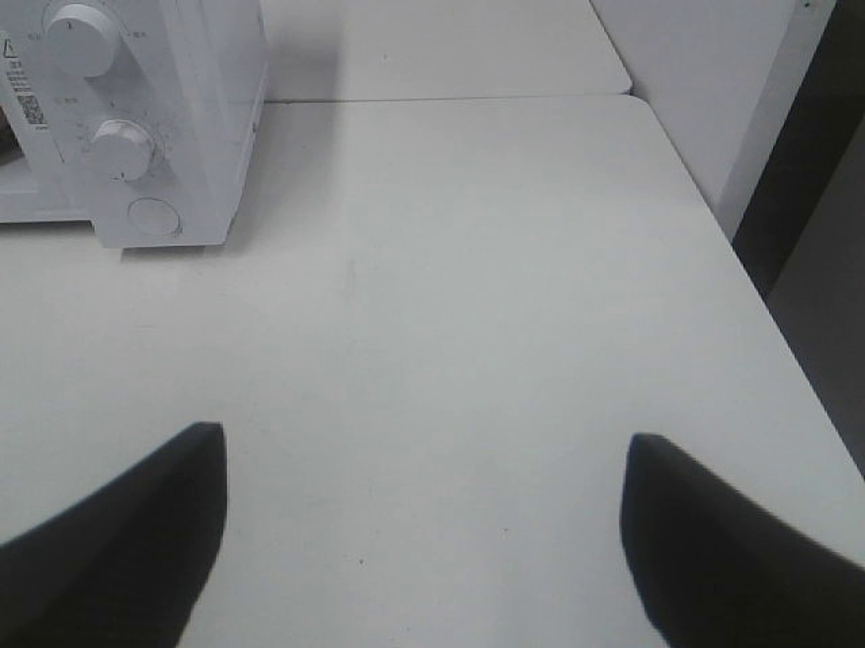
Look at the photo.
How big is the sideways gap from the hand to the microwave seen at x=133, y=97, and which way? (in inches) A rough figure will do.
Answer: From here, 7 in to the left.
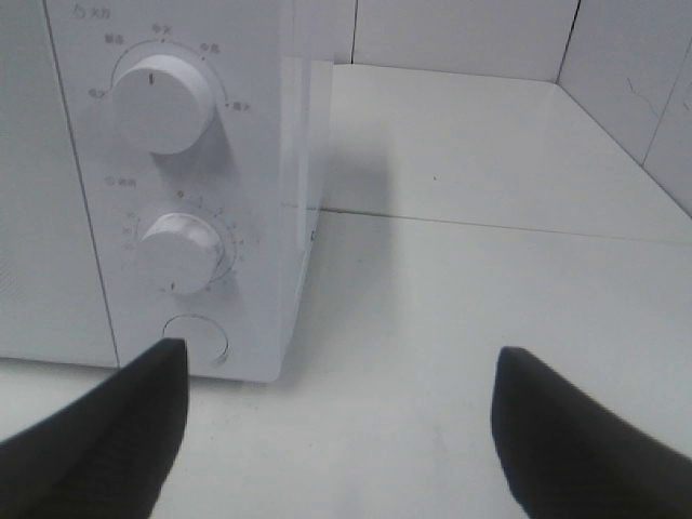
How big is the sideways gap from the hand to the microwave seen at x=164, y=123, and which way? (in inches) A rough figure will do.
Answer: From here, 3 in to the left.
